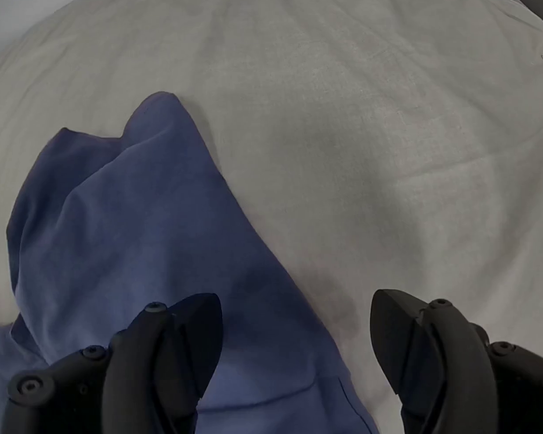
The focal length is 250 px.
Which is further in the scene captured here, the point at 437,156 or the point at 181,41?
the point at 181,41

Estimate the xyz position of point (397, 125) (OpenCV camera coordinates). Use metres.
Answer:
(0.078, -0.056, 0.134)

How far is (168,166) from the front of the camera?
5.45 inches

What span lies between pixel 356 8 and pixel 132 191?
0.254 metres

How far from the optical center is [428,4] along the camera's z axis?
17.9 centimetres

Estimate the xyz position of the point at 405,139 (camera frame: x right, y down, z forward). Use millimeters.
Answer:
(80, -46, 131)

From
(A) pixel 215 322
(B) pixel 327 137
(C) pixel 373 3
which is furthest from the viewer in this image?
(C) pixel 373 3

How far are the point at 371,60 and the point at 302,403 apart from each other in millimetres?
225

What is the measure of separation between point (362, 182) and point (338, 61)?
99 millimetres

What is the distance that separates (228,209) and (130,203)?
0.212 feet

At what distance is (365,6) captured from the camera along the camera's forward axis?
0.580 ft

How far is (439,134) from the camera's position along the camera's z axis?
0.422 feet

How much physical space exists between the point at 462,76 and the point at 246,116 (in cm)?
18.0

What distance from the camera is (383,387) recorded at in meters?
0.099

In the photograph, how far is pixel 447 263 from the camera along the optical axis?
11.0 cm

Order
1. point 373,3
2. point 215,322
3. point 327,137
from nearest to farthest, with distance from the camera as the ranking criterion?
point 215,322
point 327,137
point 373,3

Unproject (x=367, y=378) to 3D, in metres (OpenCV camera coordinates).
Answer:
(0.044, 0.082, 0.102)

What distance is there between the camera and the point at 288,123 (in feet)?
0.464

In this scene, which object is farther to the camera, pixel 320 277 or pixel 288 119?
pixel 288 119

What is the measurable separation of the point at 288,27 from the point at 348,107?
0.105m

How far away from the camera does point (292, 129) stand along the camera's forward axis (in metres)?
0.140

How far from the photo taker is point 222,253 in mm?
124
